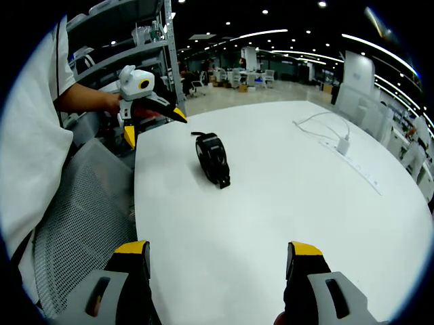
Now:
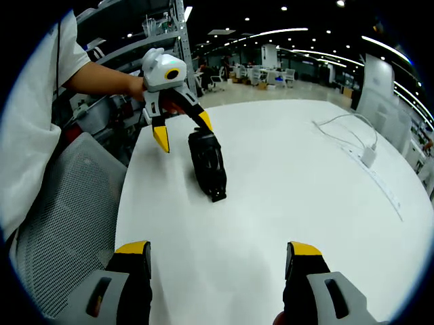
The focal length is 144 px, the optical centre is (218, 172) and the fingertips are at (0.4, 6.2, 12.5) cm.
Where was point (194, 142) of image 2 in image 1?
[202, 143]
